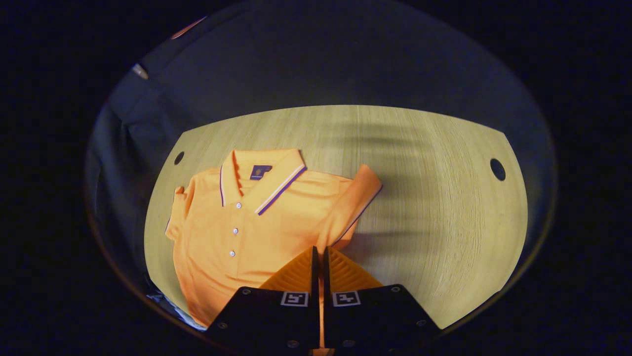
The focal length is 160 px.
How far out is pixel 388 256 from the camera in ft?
0.50

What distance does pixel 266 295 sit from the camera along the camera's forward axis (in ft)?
0.20

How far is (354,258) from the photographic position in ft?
0.53

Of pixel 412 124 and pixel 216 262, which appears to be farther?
pixel 412 124

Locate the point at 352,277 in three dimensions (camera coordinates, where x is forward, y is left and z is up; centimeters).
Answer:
(9.1, -2.5, -7.5)

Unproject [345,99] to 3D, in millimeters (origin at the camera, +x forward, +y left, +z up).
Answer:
(280, -59, 191)

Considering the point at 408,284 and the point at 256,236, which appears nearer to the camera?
the point at 408,284

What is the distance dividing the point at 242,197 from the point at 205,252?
13.4 cm

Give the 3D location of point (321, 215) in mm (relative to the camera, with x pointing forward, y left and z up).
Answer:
(202, -6, -49)

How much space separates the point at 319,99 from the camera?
0.29 metres

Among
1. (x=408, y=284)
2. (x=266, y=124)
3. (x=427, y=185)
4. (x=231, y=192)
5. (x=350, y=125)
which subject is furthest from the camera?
(x=266, y=124)

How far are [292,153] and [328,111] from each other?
13.4 centimetres

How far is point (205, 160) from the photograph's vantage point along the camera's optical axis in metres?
0.32

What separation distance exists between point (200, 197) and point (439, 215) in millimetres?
405

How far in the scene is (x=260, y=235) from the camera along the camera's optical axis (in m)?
0.20

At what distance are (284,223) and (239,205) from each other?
0.08 meters

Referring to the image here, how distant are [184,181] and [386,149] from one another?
45.5 cm

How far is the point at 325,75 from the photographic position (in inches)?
8.79

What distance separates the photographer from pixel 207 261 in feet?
0.61

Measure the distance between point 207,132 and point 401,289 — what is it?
569mm

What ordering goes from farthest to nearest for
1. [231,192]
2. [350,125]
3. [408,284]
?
[350,125], [231,192], [408,284]

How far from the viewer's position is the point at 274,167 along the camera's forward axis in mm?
241

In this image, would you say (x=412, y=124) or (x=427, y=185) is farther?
(x=412, y=124)
